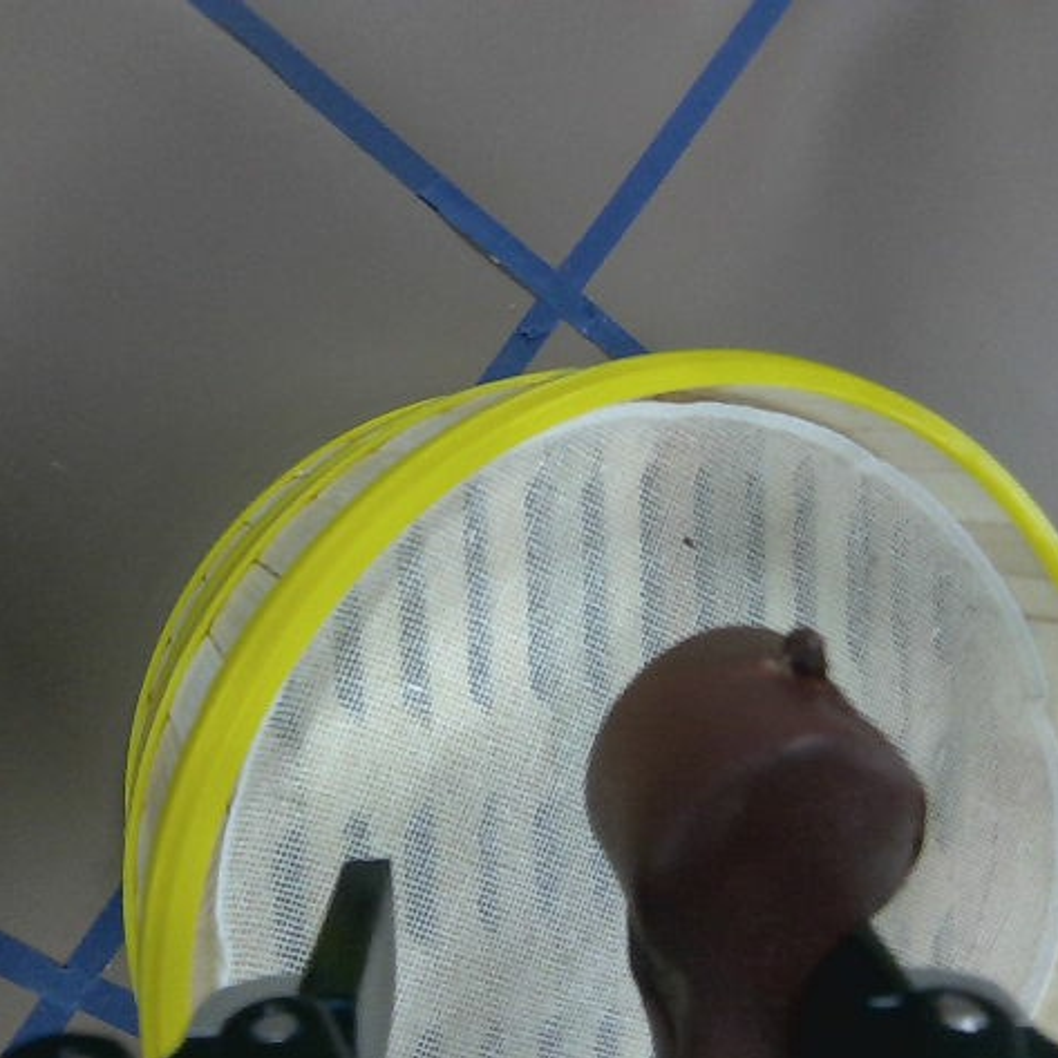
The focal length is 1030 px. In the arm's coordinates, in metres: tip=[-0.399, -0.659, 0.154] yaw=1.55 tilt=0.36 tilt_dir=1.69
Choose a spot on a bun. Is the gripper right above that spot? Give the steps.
Bun: at (754, 806)
Spot straight below the gripper: (582, 911)
Gap right in the picture ~ 0.006 m
Gap up in the picture ~ 0.026 m
Picture right, in the arm's axes = (cos(yaw), sin(yaw)) = (cos(1.55), sin(1.55)) = (0.021, 1.000)
Picture up, in the arm's axes = (-sin(yaw), cos(yaw)) = (-1.000, 0.021)
Move = gap right * picture right + gap up * picture up = 0.006 * (0.021, 1.000) + 0.026 * (-1.000, 0.021) = (-0.026, 0.007) m
New position = tip + move = (-0.399, -0.659) + (-0.026, 0.007) = (-0.425, -0.652) m
Distance to move = sqrt((-0.026)**2 + 0.007**2) = 0.027 m
Lined up (within 0.02 m)? 0.027 >= 0.02, so no
